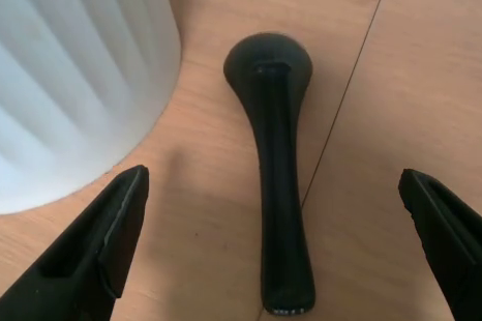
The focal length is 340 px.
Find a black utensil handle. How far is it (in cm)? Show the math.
Location: (268, 62)
Edge pixels: (267, 34), (272, 313)
Size in pixels = sqrt((272 - 267)^2 + (313 - 34)^2) = 279 px
Physical size: about 13.9 cm
Distance = focal length * physical size / size in pixels = 340 * 13.9 / 279 = 16.9 cm
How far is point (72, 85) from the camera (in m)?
0.127
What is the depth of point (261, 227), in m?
0.163
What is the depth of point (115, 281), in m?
0.095
